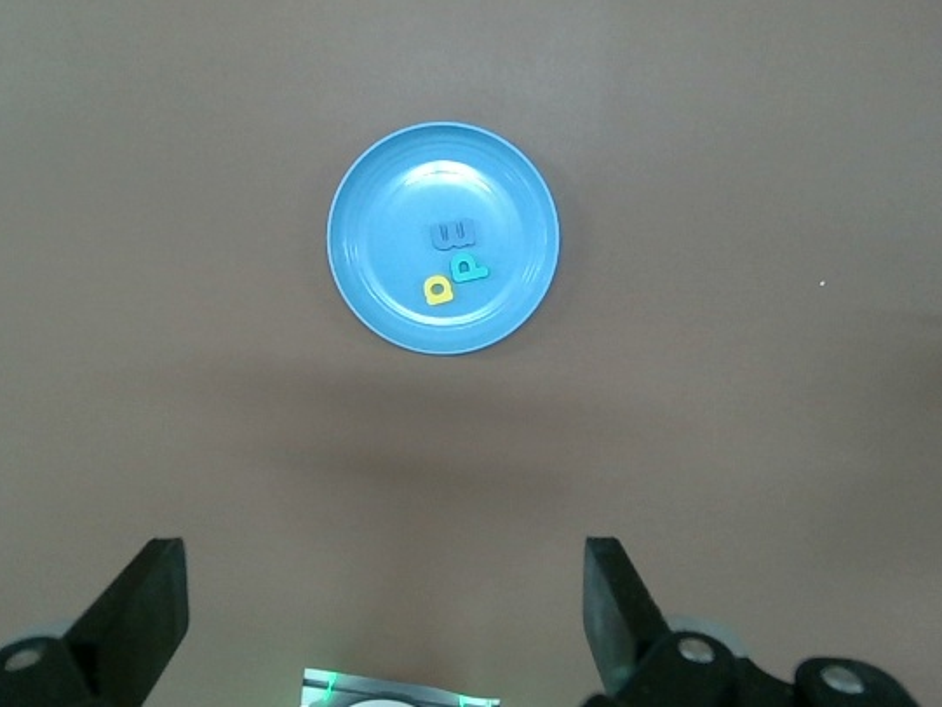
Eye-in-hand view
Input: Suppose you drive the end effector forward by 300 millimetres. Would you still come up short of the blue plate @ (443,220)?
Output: yes
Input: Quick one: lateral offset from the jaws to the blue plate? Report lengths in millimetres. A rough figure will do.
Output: right: 21 millimetres
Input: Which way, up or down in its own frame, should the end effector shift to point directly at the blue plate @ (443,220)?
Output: up
